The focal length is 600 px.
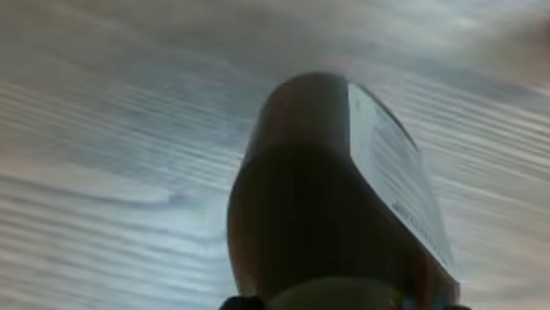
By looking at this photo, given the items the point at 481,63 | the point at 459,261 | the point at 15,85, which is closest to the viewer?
the point at 481,63

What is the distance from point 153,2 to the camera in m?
0.24

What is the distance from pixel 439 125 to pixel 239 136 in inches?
3.39

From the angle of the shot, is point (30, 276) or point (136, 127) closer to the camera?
point (136, 127)

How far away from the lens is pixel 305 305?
8.5 centimetres

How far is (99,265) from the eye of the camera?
29.5cm

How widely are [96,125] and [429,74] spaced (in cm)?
14.2

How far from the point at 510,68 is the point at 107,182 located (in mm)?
181

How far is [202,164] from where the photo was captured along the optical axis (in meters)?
0.27

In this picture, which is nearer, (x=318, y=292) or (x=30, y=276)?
(x=318, y=292)

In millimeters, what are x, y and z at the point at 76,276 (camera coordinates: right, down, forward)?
(-93, 57, 298)

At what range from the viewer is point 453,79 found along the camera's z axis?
241 mm

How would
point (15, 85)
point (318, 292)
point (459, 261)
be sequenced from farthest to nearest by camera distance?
point (459, 261) > point (15, 85) > point (318, 292)

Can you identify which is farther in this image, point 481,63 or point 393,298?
point 481,63

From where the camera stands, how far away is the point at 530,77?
0.24 meters

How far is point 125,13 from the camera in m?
0.24

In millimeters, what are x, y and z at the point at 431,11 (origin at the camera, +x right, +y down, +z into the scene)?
(63, -57, 230)

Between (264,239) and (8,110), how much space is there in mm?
199

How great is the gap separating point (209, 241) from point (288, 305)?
20.1cm

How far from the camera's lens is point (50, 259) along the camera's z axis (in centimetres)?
29.5

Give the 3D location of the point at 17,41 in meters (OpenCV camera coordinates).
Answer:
(-0.102, -0.046, 0.249)

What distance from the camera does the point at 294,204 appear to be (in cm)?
10.2

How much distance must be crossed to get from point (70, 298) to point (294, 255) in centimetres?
23.9
